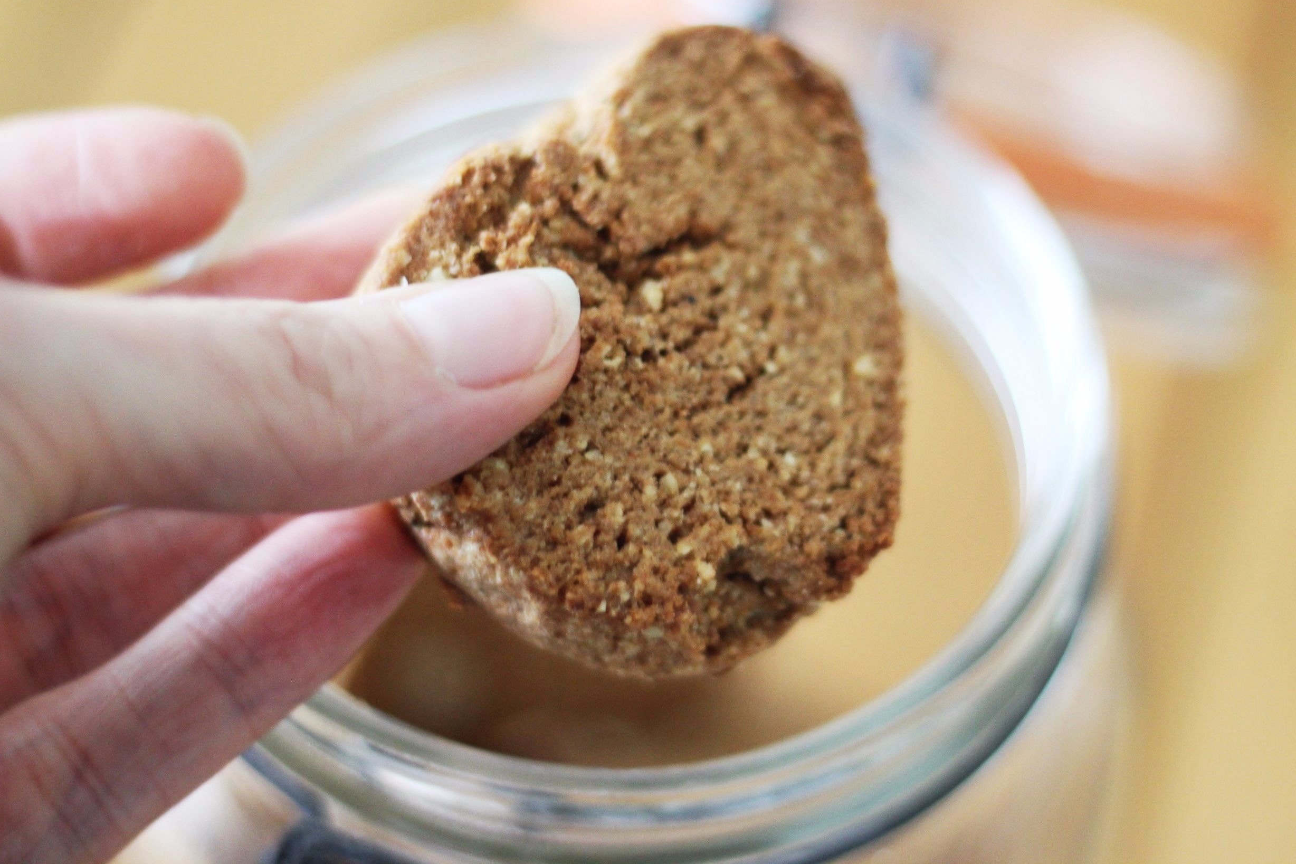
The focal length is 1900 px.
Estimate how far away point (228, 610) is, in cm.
17.8
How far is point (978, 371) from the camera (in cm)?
22.1
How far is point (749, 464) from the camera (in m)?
0.166
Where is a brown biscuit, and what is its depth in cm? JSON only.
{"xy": [679, 359], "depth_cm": 16.6}
